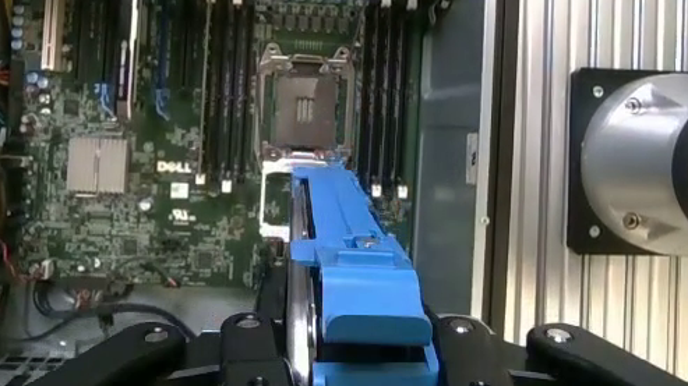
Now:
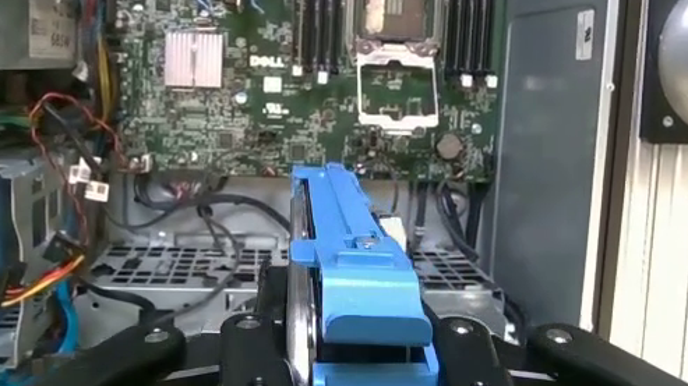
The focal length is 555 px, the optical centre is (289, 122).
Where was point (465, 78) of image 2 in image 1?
[375, 188]
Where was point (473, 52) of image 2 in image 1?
[386, 160]
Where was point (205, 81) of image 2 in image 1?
[109, 187]
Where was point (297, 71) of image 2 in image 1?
[200, 180]
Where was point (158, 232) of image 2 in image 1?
[58, 340]
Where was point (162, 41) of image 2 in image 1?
[67, 145]
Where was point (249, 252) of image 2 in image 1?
hidden
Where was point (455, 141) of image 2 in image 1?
hidden
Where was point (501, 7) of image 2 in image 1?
[414, 115]
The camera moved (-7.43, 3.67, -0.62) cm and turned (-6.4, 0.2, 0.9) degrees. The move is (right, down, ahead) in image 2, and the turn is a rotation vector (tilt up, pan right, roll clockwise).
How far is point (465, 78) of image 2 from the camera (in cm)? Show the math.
In image 1: (375, 188)
Lens distortion: small
With the camera's turn undone = (375, 188) rotated by (6.4, -0.2, -0.9) degrees = (373, 124)
Shift in x = 373 - 465 = -92 px
Pixels from centre = 373 - 289 = 84 px
Depth = (focal length · move right - pixels from centre · move ahead) / shift = (555 · (-7.43) - 84 · (-0.62)) / (-92) = (-4123.65 - (-52.08)) / (-92) = -4071.57 / (-92) = 44.3 cm
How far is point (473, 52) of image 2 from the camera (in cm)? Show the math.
In image 1: (386, 160)
Lens distortion: small
With the camera's turn undone = (386, 160) rotated by (6.4, -0.2, -0.9) degrees = (384, 96)
Shift in x = 384 - 473 = -89 px
Pixels from centre = 384 - 289 = 95 px
Depth = (focal length · move right - pixels from centre · move ahead) / shift = (555 · (-7.43) - 95 · (-0.62)) / (-89) = (-4123.65 - (-58.9)) / (-89) = -4064.75 / (-89) = 45.7 cm
